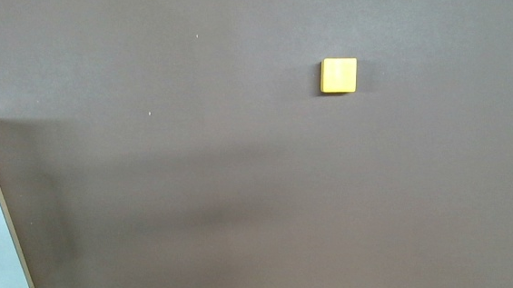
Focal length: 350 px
Does the block @ (339,71) surpass 70 millimeters in width?
no
